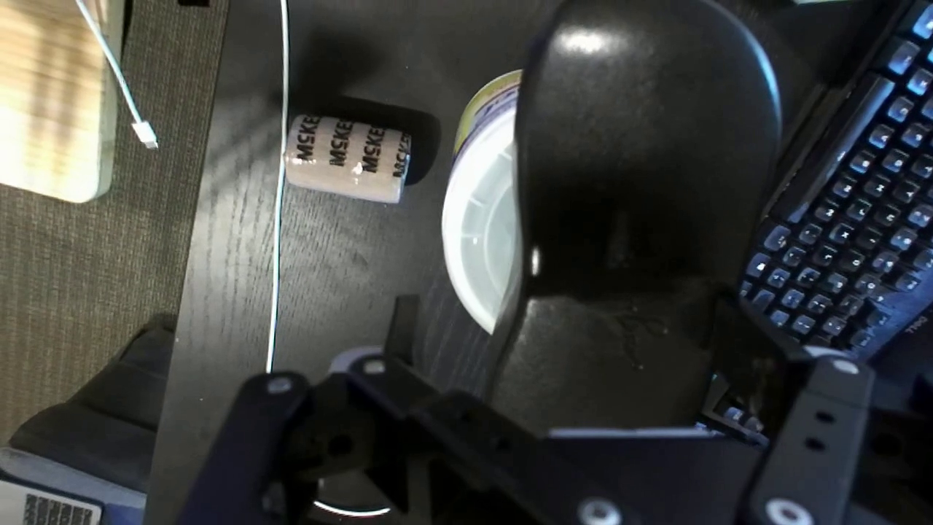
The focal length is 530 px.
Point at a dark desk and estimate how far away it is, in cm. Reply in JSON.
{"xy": [350, 269], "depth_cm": 43.6}
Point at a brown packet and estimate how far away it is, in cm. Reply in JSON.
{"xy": [350, 158], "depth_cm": 35.1}
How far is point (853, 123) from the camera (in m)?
0.360
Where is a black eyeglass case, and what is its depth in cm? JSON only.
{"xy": [641, 144], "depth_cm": 14.1}
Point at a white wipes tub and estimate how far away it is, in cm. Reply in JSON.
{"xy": [477, 218], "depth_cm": 18.9}
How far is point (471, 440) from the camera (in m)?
0.086
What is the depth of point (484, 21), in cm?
36.5
